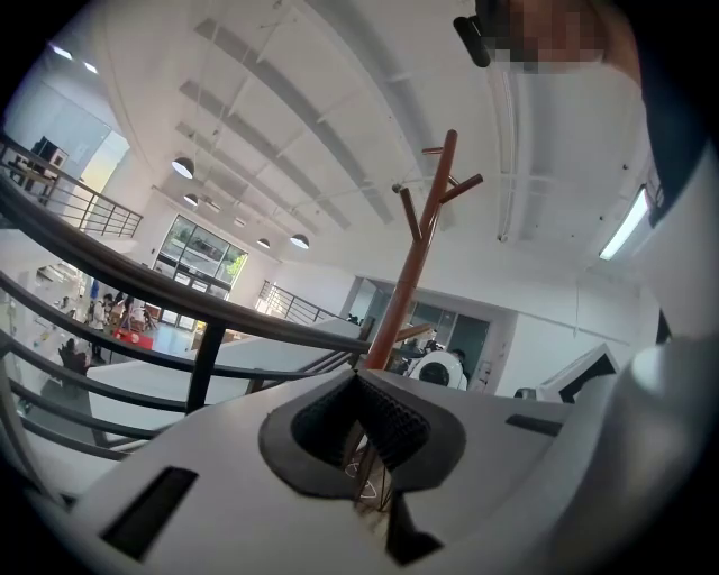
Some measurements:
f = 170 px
Between the point at <488, 220> and the point at <460, 246>, the greater distance from the camera belongs to the point at <460, 246>.
Measured from the camera, the point at <474, 222> is 2.74 m away.
Relative to the camera, the point at <319, 230> sits at a depth of 5.36 m.
The point at <485, 267> and the point at <274, 225> differ in depth, and the closer of them is the point at <485, 267>.
The point at <475, 217> has a depth from the camera of 2.62 m.
A straight line from the point at <488, 220> to the point at <319, 230> would be 4.64 m long.
